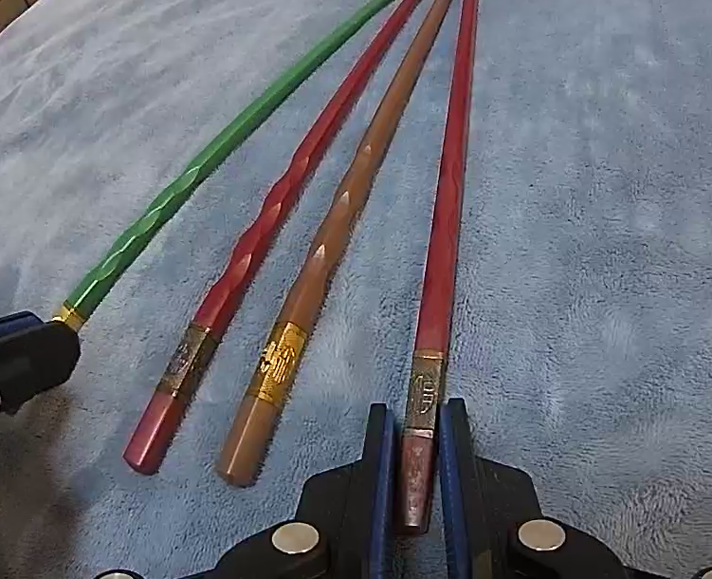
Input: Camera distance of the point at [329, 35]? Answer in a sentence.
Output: In camera coordinates, the point at [329, 35] has a depth of 21.3 centimeters.
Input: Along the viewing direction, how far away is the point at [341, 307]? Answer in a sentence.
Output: The camera sees the point at [341, 307] at a depth of 14.6 centimeters.
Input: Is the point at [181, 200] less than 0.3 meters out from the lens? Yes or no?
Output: Yes
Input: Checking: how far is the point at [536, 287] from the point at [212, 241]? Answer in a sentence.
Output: From the point at [536, 287] to the point at [212, 241] it is 9.2 centimeters.
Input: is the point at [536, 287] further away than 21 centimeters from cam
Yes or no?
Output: No
